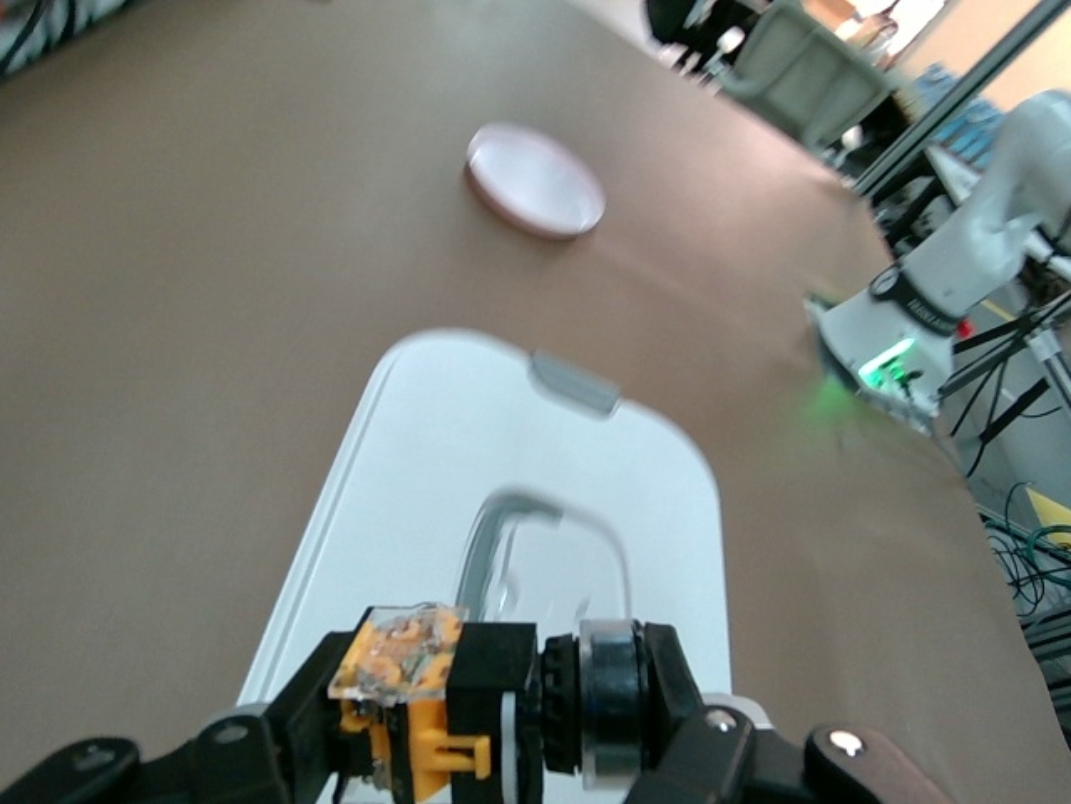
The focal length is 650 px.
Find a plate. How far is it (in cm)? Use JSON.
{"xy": [526, 175], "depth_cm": 83.5}
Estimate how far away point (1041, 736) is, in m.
0.702
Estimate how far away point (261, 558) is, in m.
0.428
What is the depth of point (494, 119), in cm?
90.2
